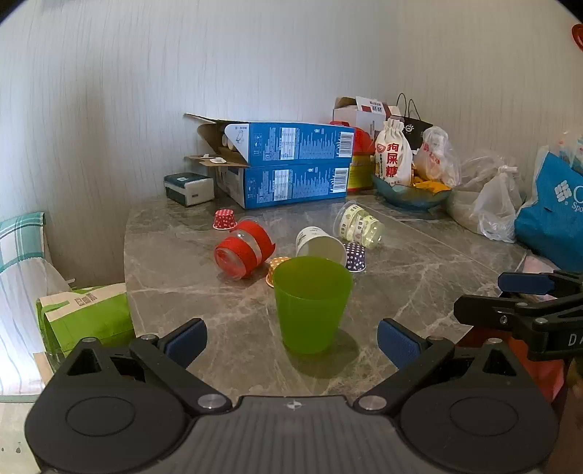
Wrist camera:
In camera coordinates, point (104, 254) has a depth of 694 mm.
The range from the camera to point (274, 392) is 227 mm.
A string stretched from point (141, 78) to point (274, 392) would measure 796 mm.
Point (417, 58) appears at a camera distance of 883 mm.
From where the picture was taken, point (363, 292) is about 369 mm away.
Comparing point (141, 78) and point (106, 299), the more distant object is point (141, 78).
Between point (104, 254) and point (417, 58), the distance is 1463 mm.
